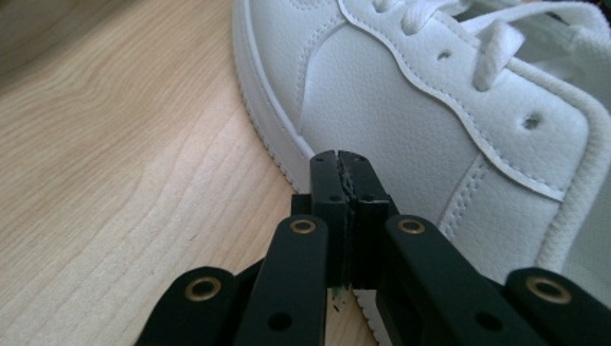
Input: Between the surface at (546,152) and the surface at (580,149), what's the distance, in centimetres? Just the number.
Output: 0.7
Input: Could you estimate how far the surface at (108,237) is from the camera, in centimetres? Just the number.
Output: 12.5
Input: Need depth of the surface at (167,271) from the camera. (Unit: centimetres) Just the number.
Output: 12.6
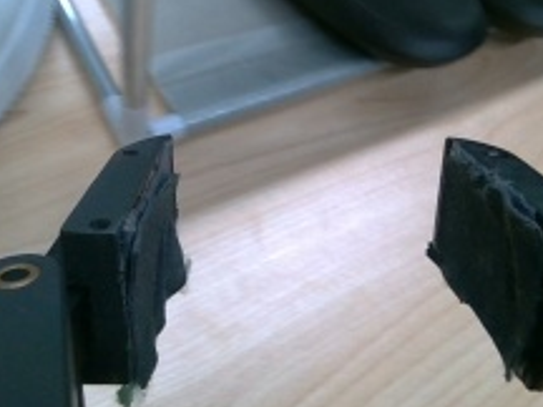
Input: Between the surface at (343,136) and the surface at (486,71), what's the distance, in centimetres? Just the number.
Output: 11.2
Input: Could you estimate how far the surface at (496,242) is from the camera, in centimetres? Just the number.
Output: 8.8
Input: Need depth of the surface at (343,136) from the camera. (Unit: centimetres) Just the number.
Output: 26.6
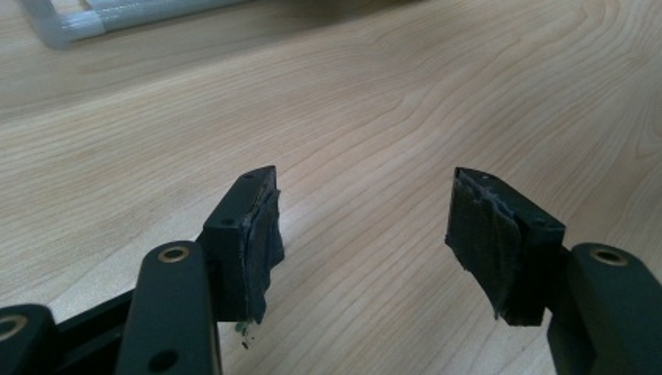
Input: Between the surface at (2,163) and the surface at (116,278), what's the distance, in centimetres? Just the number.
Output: 6.9
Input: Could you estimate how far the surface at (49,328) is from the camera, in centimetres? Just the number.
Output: 5.4
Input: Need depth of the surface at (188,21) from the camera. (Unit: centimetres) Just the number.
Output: 20.0
